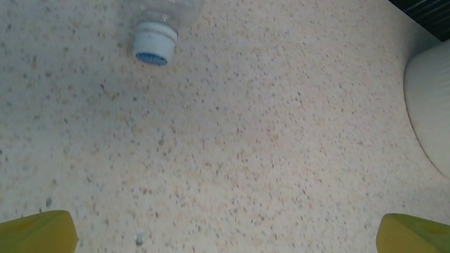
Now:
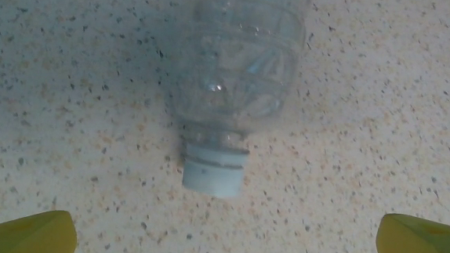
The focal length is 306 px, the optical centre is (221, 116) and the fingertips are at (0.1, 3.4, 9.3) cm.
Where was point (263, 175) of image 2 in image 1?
[186, 69]
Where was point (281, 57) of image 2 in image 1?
out of view
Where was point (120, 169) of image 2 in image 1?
[85, 45]
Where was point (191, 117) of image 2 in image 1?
[138, 8]
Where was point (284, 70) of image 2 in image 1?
out of view
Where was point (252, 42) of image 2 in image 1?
out of view
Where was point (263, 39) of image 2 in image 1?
out of view
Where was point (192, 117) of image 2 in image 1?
[139, 6]
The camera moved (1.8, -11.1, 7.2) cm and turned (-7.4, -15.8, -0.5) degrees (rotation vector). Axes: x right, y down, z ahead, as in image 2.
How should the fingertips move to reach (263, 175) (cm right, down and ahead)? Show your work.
In image 1: (186, 69)
Lens distortion: small
Corrected for the turn = (186, 69) rotated by (7.4, 15.8, 0.5) degrees = (272, 27)
Parallax in y = 27 - 175 = -148 px
Pixels from centre = 27 - 116 = -89 px
Depth = (focal length × move down - pixels from centre × move ahead) / parallax = (306 × (-11.1) - (-89) × 7.2) / (-148) = (-3396.6 - (-640.8)) / (-148) = -2755.8 / (-148) = 18.6 cm
Right of the camera = (x - centre x) × depth / focal length = (263 - 221) × 18.6 / 306 = 2.6 cm
Down from the camera = (y - centre y) × depth / focal length = (175 - 116) × 18.6 / 306 = 3.6 cm
From the fingertips = (right, down, depth) - fingertips = (2.6, 3.6, 18.6) - (0.1, 3.4, 9.3) = (2.5, 0.2, 9.3) cm
Between the fingers? no
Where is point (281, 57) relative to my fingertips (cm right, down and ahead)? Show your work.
In image 1: out of view, so can't triangulate
Depth ≈ 13.7 cm
Right of the camera = (x - centre x) × depth / focal length = (281 - 221) × 13.7 / 306 = 2.7 cm
Down from the camera = (y - centre y) × depth / focal length = (57 - 116) × 13.7 / 306 = -2.6 cm
From the fingertips = (right, down, depth) - fingertips = (2.7, -2.6, 13.7) - (0.1, 3.4, 9.3) = (2.6, -6.0, 4.4) cm
Between the fingers? no
